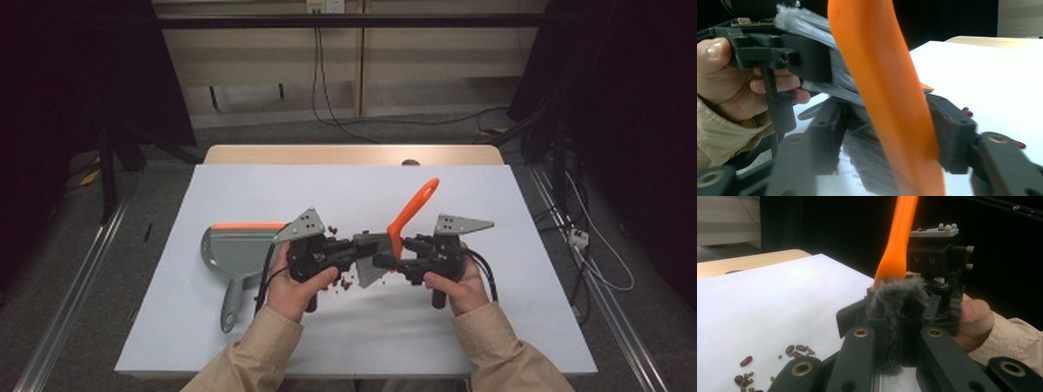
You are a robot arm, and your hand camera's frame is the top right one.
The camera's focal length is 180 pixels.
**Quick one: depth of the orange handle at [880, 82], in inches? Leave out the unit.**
2.8

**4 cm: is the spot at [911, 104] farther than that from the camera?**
Yes.

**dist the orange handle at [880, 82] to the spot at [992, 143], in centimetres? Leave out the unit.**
4.5

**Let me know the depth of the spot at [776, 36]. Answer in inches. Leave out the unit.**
4.1

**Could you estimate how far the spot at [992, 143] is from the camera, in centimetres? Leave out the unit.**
6.1

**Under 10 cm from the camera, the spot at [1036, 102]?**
No.

